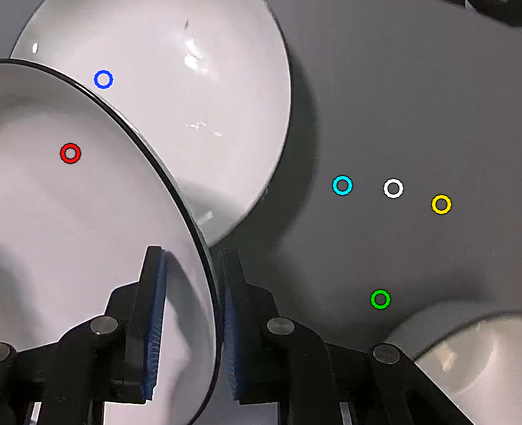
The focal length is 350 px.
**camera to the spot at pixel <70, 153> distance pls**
Somewhere near 10.7 cm.

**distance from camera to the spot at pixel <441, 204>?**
About 17.2 cm.

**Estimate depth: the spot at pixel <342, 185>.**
17.8 cm or so.

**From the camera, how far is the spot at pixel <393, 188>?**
Around 17.5 cm.

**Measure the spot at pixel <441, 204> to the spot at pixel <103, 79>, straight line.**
19.4 cm

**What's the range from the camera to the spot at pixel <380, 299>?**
About 18.2 cm.

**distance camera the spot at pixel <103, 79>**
Roughly 16.6 cm from the viewpoint.

